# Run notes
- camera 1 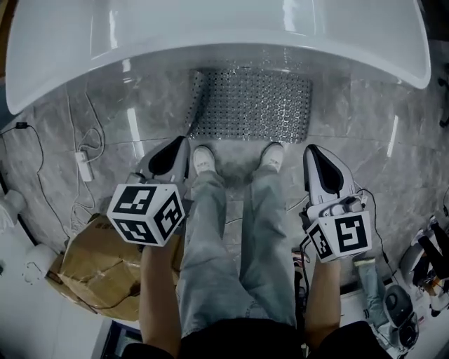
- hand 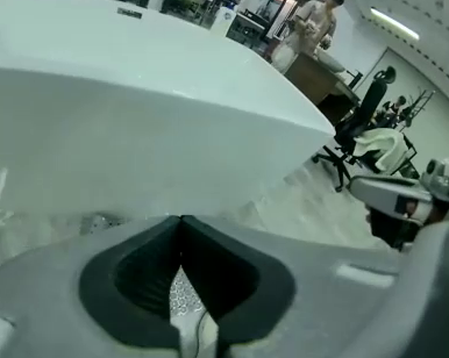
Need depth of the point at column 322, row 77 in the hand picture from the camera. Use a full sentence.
The point at column 322, row 77 in the hand picture sits 1.23 metres from the camera.
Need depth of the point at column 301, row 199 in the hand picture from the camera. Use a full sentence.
From the lens, the point at column 301, row 199 in the hand picture is about 1.31 metres away.
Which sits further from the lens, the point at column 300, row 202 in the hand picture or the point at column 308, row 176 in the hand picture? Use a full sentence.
Comparing the point at column 300, row 202 in the hand picture and the point at column 308, row 176 in the hand picture, the more distant object is the point at column 308, row 176 in the hand picture.
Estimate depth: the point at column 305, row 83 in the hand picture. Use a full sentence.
The camera is separated from the point at column 305, row 83 in the hand picture by 1.36 metres.
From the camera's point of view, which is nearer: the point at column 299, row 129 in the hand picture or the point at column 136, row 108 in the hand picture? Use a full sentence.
Of the point at column 299, row 129 in the hand picture and the point at column 136, row 108 in the hand picture, the camera is closer to the point at column 136, row 108 in the hand picture.
